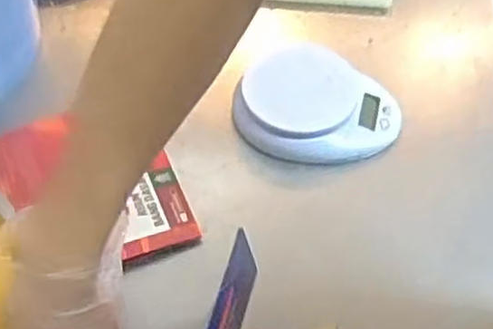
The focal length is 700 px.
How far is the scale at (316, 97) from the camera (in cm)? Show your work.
Opposite edges: (232, 109), (400, 109)
Actual size ~ 16.0 cm
Size in pixels = 400 - 232 = 168 px
Depth = focal length * actual size / size in pixels = 700 * 16.0 / 168 = 66.7 cm
